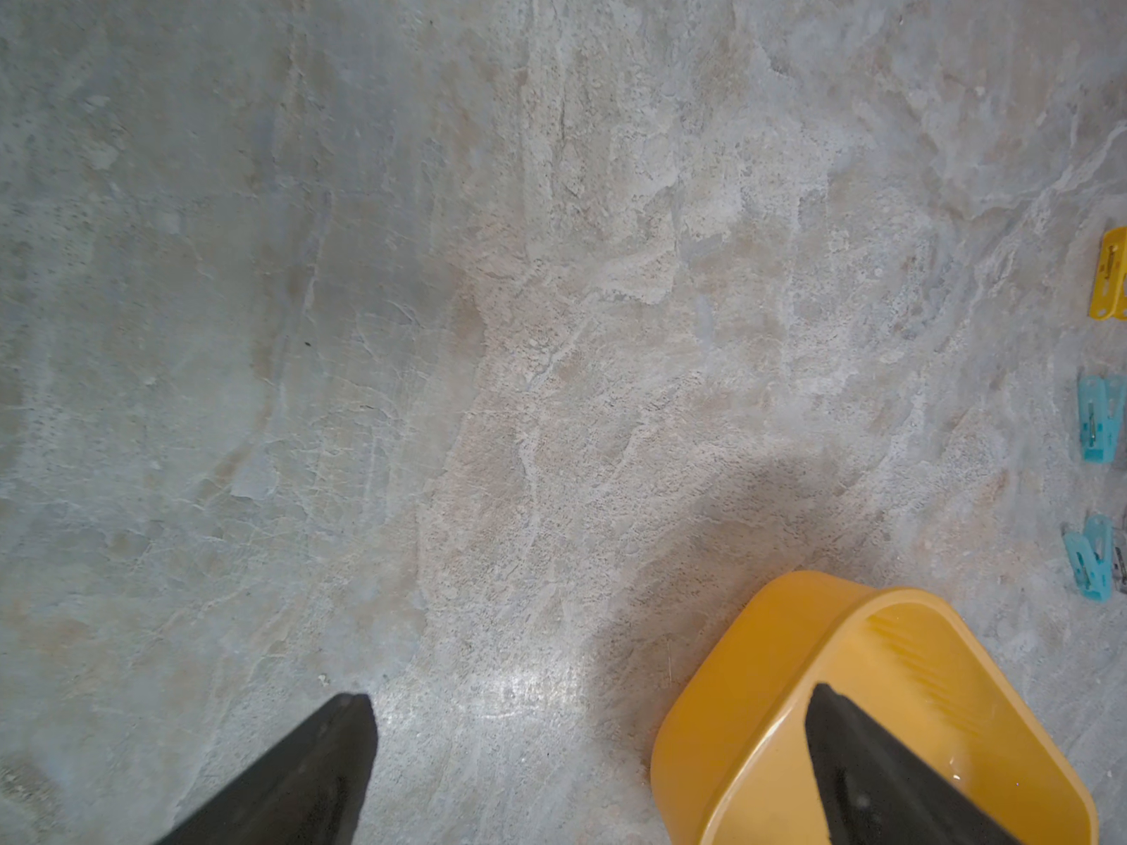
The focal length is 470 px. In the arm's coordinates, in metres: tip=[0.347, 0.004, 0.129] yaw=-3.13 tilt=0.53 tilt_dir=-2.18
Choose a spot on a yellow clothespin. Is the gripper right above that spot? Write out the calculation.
Yellow clothespin: pixel (1116, 275)
Spot straight below the gripper: (507, 549)
Gap right in the image ~ 0.393 m
Gap up in the image ~ 0.140 m
Image right, in the arm's axes = (cos(yaw), sin(yaw)) = (cos(-3.13), sin(-3.13)) = (-1.000, -0.012)
Image up, in the arm's axes = (-sin(yaw), cos(yaw)) = (0.012, -1.000)
Move = gap right * image right + gap up * image up = 0.393 * (-1.000, -0.012) + 0.140 * (0.012, -1.000) = (-0.391, -0.145) m
New position = tip + move = (0.347, 0.004) + (-0.391, -0.145) = (-0.044, -0.141) m
Distance to move = sqrt((-0.391)**2 + (-0.145)**2) = 0.417 m
Lined up (within 0.02 m)? 0.417 >= 0.02, so no
